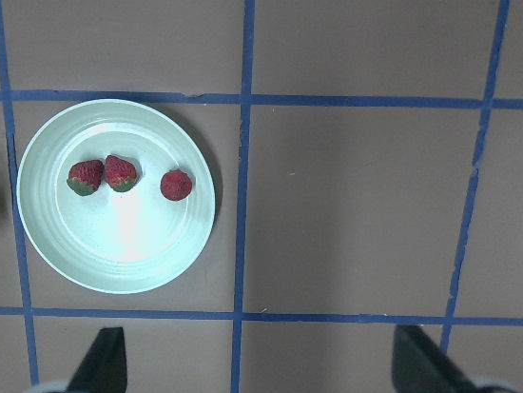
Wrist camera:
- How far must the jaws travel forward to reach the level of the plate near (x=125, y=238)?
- About 0.314 m along the axis.
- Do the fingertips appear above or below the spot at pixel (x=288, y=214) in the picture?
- The fingertips appear below the spot at pixel (x=288, y=214) in the picture.
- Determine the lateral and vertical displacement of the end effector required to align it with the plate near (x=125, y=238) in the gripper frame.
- Go 0.127 m left and 0.039 m down.
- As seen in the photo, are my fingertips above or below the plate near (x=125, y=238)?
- The fingertips appear below the plate near (x=125, y=238) in the photo.
